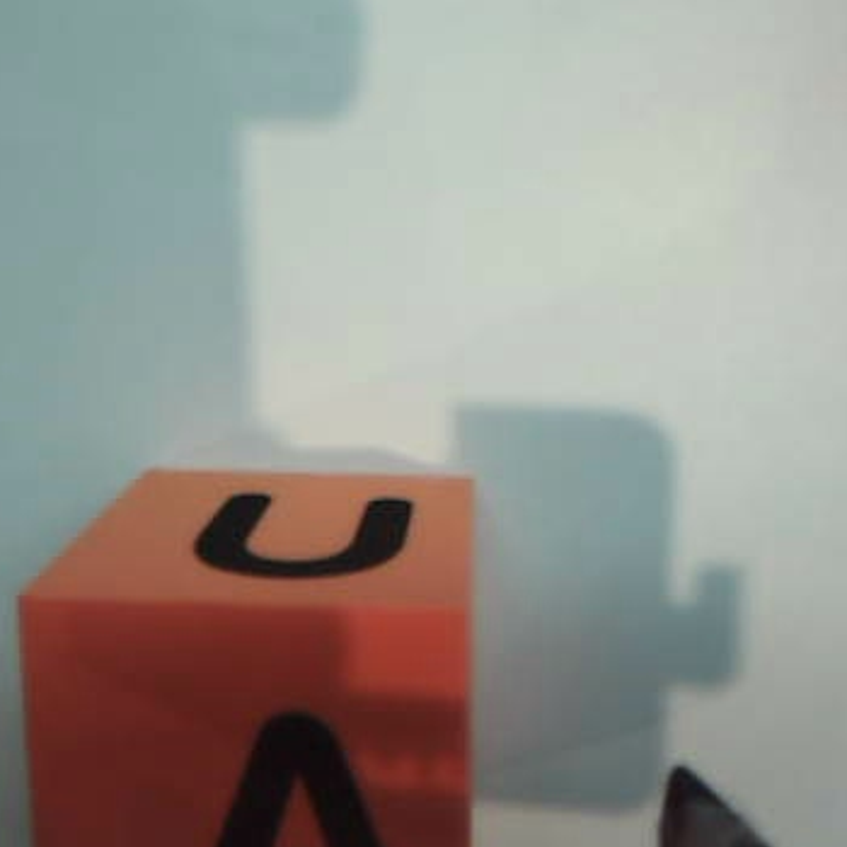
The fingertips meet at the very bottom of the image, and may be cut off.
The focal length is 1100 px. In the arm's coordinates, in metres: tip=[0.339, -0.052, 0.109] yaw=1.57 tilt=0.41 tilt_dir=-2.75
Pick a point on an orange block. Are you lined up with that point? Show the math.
Orange block: pixel (250, 712)
Going straight down, the gripper lands at: (288, 675)
Error right in the picture ≈ -0.004 m
Error up in the picture ≈ -0.005 m
Picture right, in the arm's axes = (cos(yaw), sin(yaw)) = (cos(1.57), sin(1.57)) = (0.001, 1.000)
Picture up, in the arm's axes = (-sin(yaw), cos(yaw)) = (-1.000, 0.001)
Move = error right * picture right + error up * picture up = -0.004 * (0.001, 1.000) + (-0.005) * (-1.000, 0.001) = (0.005, -0.004) m
New position = tip + move = (0.339, -0.052) + (0.005, -0.004) = (0.344, -0.056) m
Distance to move = sqrt(0.005^2 + (-0.004)^2) = 0.006 m
Lined up (within 0.02 m)? 0.006 < 0.02, so yes
